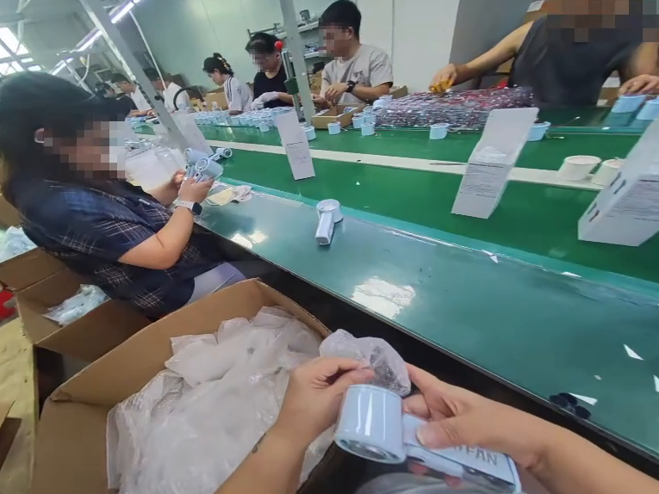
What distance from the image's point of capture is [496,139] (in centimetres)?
55.3

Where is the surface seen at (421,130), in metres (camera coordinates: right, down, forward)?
(0.354, -0.607, 1.167)

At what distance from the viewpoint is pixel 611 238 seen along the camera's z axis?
21.43 inches

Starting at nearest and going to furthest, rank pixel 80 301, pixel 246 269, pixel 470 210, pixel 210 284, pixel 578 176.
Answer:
pixel 470 210, pixel 578 176, pixel 210 284, pixel 246 269, pixel 80 301

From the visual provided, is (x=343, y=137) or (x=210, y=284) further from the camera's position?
(x=343, y=137)

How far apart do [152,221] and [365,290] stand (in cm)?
59.5

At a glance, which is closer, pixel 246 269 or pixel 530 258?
pixel 530 258

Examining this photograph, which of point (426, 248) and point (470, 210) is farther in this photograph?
point (470, 210)

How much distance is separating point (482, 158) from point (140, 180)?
1287 mm

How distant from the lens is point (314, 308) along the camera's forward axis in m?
1.273

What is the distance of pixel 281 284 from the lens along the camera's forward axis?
1.228m

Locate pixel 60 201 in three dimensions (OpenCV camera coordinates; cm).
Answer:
(-56.3, -12.8, 49.4)

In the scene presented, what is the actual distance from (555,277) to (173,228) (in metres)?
0.812

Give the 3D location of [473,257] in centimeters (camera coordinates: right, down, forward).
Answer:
(25.9, 2.7, 54.5)

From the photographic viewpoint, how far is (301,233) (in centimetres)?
73.6

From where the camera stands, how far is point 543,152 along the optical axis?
93.4 centimetres

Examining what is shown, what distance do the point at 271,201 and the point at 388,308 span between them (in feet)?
1.906

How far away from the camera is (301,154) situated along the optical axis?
89.0 cm

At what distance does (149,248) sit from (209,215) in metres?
0.276

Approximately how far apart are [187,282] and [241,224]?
1.004 ft

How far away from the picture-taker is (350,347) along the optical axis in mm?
359

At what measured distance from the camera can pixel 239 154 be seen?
130.0 centimetres

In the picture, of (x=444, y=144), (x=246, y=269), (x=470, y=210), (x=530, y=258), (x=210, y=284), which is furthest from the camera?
(x=444, y=144)
